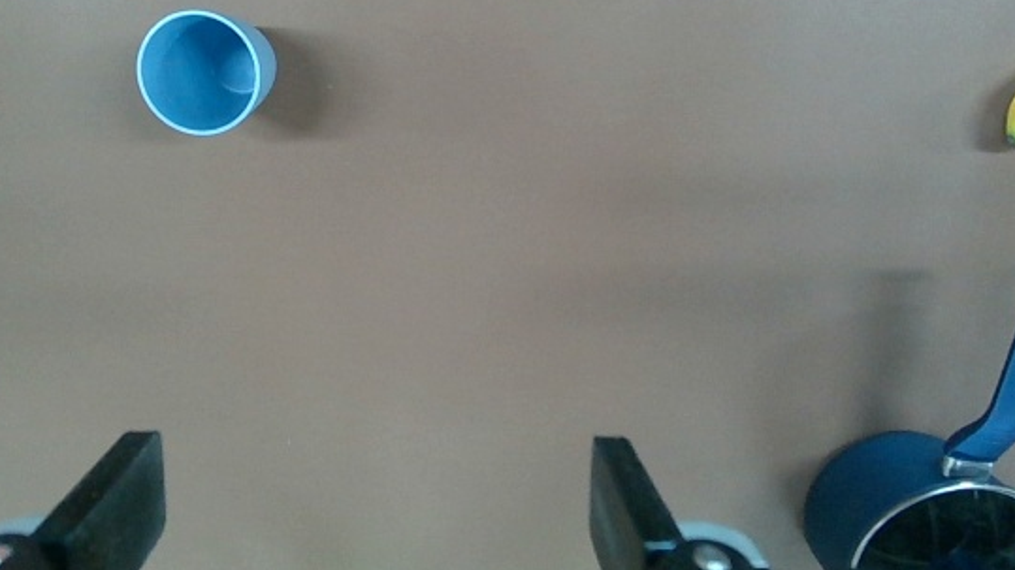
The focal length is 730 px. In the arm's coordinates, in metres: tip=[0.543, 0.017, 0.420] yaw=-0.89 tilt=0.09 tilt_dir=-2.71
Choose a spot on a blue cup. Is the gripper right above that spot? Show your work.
Blue cup: at (208, 64)
Where the gripper would land: (424, 157)
Gap right in the image ≈ -0.162 m
Gap up in the image ≈ 0.076 m
Image right, in the arm's axes = (cos(yaw), sin(yaw)) = (cos(-0.89), sin(-0.89)) = (0.629, -0.777)
Image up, in the arm's axes = (-sin(yaw), cos(yaw)) = (0.777, 0.629)
Move = gap right * image right + gap up * image up = -0.162 * (0.629, -0.777) + 0.076 * (0.777, 0.629) = (-0.043, 0.174) m
Goal = tip + move = (0.543, 0.017) + (-0.043, 0.174) = (0.500, 0.191) m
Length of the move = sqrt((-0.043)^2 + 0.174^2) = 0.179 m
Lined up (within 0.02 m)? 0.179 >= 0.02, so no
